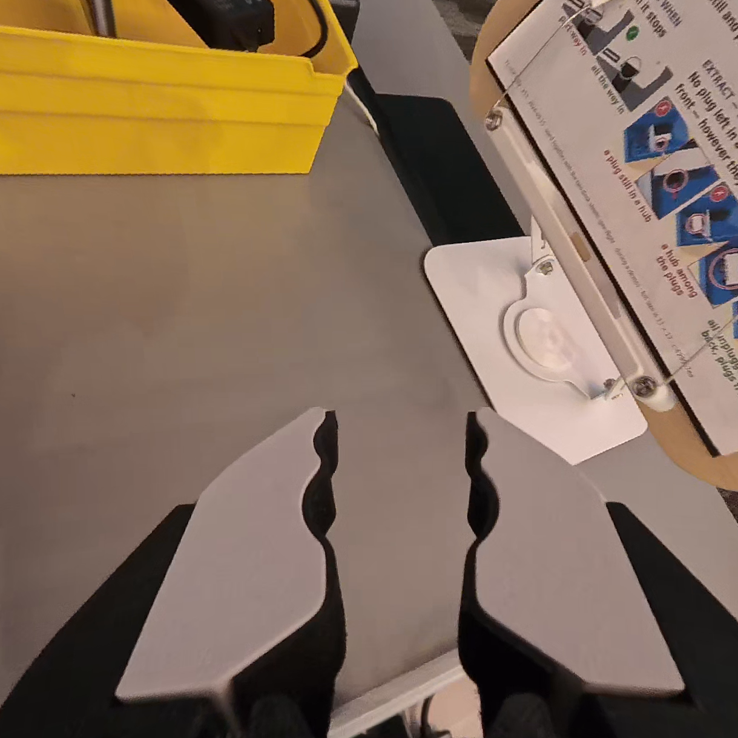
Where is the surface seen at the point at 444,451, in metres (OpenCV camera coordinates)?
(0.058, 0.067, 0.360)

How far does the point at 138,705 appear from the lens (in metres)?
0.057

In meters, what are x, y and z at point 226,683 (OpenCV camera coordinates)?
(-0.018, 0.041, 0.059)

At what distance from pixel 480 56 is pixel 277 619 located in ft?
1.266

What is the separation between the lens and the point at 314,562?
0.077 meters

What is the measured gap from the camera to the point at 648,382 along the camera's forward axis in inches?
10.06

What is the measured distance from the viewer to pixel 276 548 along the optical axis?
81 mm

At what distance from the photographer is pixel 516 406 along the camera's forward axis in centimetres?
39.8

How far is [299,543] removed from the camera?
8.2 cm

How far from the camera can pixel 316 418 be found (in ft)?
0.400

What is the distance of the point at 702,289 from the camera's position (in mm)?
250

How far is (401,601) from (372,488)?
3.03 inches

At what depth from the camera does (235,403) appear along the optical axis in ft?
1.088

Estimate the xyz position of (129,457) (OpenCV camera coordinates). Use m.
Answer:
(-0.140, 0.057, 0.295)
